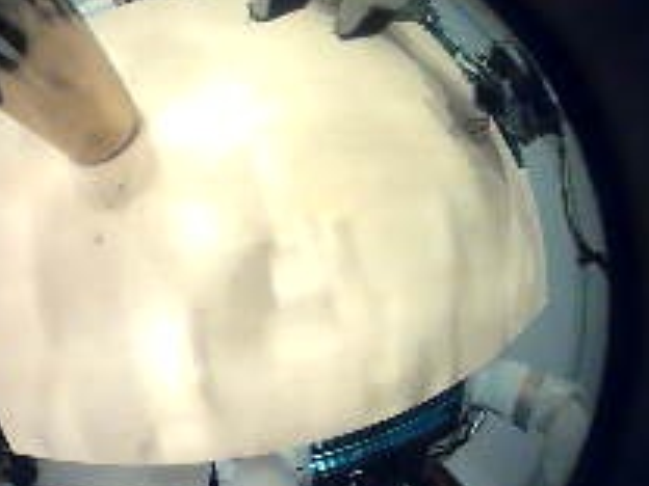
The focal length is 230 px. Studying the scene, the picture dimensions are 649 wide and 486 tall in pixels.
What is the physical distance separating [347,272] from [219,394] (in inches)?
7.45

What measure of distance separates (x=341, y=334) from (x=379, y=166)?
0.201 m

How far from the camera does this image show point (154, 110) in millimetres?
219

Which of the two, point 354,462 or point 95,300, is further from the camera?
point 354,462

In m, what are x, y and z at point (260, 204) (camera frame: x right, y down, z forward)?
(-0.062, -0.041, 0.245)

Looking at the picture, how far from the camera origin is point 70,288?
142mm

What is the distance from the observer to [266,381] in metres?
0.219

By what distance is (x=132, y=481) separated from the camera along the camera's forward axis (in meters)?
0.466

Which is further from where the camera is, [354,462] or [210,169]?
[354,462]

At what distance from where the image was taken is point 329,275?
262 millimetres

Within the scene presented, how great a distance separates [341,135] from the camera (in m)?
0.301

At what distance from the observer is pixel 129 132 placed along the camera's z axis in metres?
0.187

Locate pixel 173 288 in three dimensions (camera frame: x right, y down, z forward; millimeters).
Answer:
(-143, 41, 194)

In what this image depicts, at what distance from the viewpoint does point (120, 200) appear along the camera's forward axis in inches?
7.26

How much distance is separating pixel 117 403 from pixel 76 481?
1394 millimetres

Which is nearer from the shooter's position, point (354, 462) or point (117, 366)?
point (117, 366)

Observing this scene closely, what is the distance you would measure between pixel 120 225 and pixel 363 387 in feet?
1.095

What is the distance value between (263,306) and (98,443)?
28.0 cm

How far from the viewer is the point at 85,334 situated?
0.463 feet

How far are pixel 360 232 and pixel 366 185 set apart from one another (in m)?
0.057

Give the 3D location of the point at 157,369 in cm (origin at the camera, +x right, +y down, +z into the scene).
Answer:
(-15.7, 13.0, 17.2)
